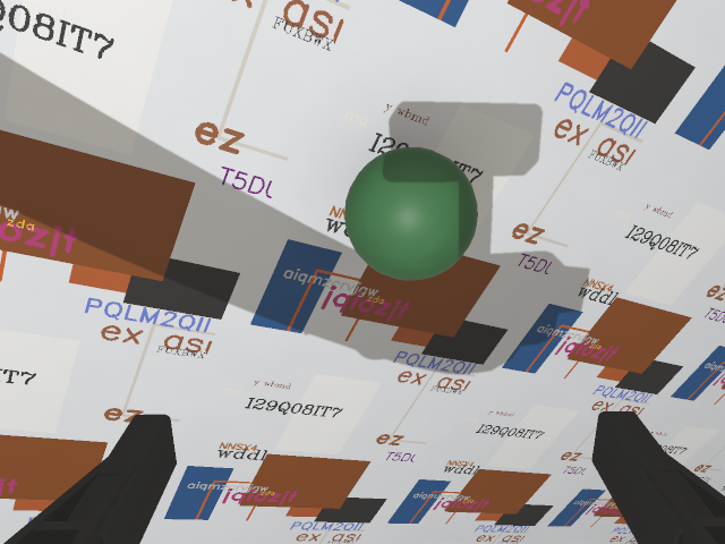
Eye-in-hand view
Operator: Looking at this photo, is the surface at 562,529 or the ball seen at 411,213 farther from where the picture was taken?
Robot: The surface at 562,529
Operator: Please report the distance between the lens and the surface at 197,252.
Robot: 27.2 cm
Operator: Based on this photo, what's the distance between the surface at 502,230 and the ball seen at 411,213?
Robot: 10.1 cm
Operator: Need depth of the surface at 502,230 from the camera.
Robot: 31.2 cm
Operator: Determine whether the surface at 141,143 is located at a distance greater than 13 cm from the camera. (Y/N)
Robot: Y
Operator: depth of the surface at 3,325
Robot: 26.8 cm
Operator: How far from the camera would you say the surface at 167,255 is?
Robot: 26.9 cm
